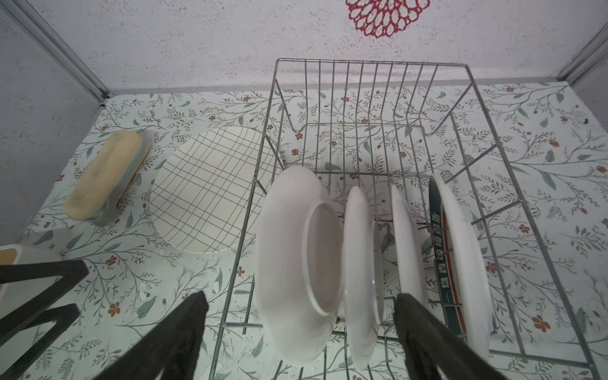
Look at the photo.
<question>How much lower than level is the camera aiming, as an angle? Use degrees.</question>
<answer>62</answer>
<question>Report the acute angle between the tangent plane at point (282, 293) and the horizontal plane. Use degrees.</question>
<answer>43</answer>
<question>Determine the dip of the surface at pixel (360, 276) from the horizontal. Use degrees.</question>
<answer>43</answer>
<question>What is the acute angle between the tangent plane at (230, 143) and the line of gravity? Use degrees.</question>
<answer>86</answer>
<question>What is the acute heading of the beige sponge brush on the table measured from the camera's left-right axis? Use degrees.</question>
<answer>79</answer>
